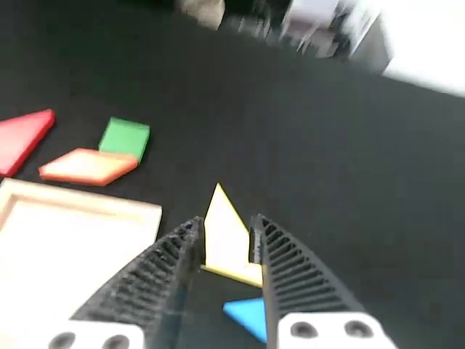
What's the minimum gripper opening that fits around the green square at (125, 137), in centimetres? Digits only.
3.7
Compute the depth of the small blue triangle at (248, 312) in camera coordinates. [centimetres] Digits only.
23.8
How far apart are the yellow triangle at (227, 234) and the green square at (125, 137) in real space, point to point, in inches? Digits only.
4.9
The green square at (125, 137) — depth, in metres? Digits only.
0.292
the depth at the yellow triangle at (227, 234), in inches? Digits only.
10.4
